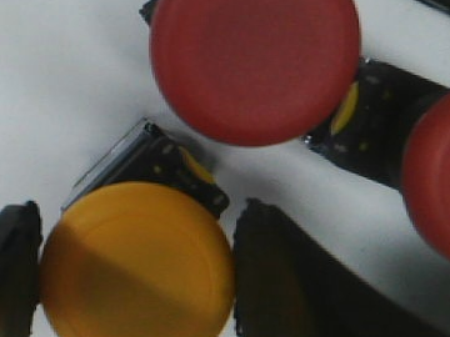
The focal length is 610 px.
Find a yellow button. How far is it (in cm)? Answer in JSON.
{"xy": [136, 262], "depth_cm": 11.6}
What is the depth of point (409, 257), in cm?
19.4
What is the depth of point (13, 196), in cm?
19.3
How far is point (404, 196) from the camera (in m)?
0.12
